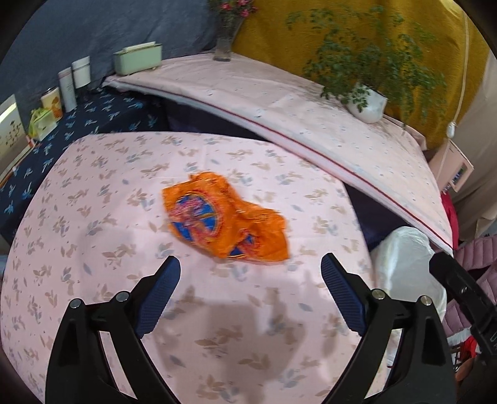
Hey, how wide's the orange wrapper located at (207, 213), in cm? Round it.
8
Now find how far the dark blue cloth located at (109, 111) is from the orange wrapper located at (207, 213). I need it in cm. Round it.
57
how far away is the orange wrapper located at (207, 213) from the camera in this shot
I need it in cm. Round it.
23
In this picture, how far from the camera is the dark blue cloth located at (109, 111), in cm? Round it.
46
